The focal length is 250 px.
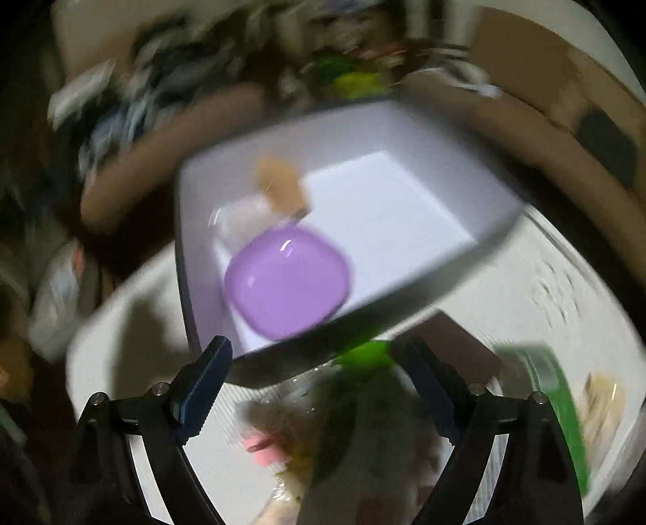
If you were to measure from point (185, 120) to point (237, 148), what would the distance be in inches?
20.72

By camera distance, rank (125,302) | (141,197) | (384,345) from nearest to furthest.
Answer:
(384,345)
(125,302)
(141,197)

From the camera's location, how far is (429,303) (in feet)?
0.817

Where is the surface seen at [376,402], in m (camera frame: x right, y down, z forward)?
(0.056, 0.123, 0.201)

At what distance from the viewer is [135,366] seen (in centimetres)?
24.5

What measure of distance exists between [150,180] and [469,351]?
87.5cm

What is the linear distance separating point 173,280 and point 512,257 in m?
0.477

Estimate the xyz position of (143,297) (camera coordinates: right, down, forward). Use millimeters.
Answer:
(-253, 42, 300)

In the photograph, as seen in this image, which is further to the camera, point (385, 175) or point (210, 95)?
point (210, 95)

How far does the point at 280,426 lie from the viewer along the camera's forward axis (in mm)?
200

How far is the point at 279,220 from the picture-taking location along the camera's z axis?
0.347 meters

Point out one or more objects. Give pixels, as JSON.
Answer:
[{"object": "gold lid", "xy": [283, 188]}, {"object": "purple bowl", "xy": [287, 281]}, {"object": "green packet", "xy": [567, 410]}]

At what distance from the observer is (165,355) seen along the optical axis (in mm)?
251

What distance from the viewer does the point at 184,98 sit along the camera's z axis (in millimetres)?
639

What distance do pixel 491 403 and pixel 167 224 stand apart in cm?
100.2

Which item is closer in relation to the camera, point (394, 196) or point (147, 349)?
point (147, 349)

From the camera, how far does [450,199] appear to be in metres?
0.298

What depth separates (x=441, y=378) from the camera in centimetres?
8.0
